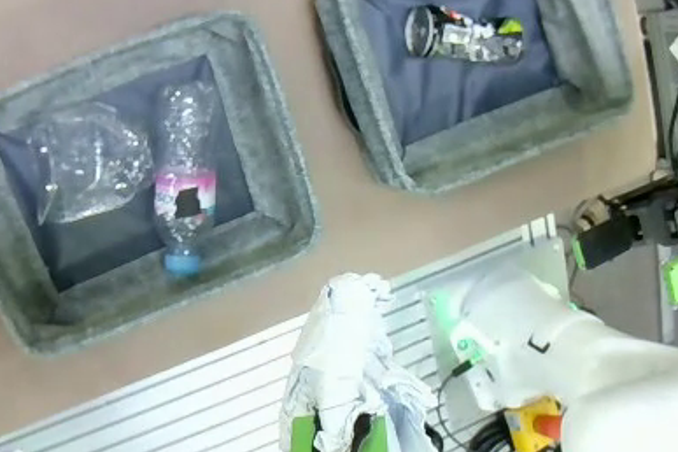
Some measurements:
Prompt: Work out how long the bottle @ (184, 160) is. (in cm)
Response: 17.2 cm

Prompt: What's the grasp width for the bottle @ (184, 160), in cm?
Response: 5.3 cm

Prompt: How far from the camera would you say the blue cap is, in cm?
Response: 56.6 cm

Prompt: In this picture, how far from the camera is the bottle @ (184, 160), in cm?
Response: 52.3 cm

